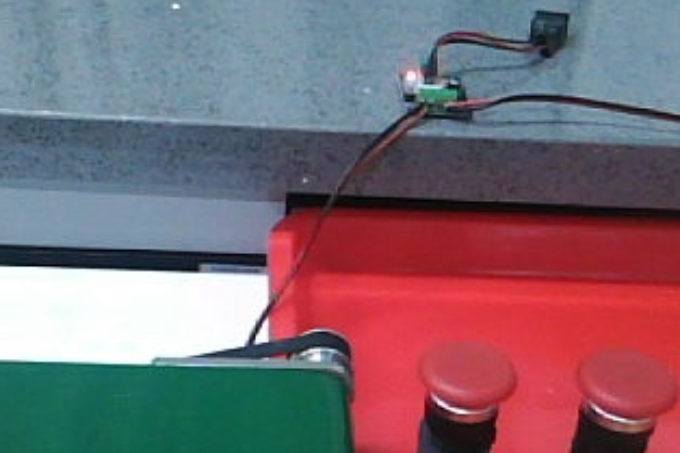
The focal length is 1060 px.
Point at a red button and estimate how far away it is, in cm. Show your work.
Location: (468, 376)
Edges: (421, 376), (516, 376)
Size in the image = 516 - 421 = 95 px
Physical size ≈ 3.6 cm
Distance from the camera = focal length × physical size / size in the image = 1060 × 3.6 / 95 = 40.2 cm
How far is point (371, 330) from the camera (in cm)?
56.0
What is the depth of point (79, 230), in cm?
59.4
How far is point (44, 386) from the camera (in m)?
0.403
